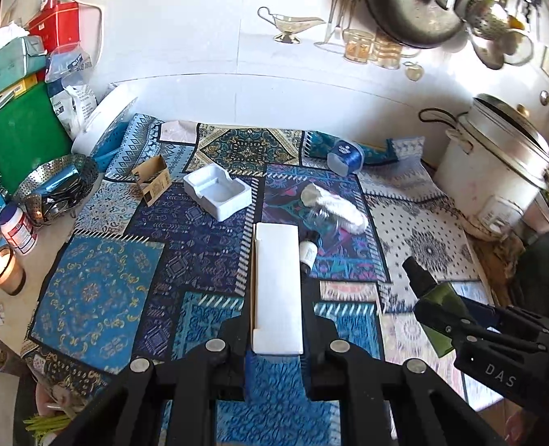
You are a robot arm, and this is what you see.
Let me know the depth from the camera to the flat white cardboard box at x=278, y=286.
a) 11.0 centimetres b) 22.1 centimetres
a
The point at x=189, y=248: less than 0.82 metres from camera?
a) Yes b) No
a
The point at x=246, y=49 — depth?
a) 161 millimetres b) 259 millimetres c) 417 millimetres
c
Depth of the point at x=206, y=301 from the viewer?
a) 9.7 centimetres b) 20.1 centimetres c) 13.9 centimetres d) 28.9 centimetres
d
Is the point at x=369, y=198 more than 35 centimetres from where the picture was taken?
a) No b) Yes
b
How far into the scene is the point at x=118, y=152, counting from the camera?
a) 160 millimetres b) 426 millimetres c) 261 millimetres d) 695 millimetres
b
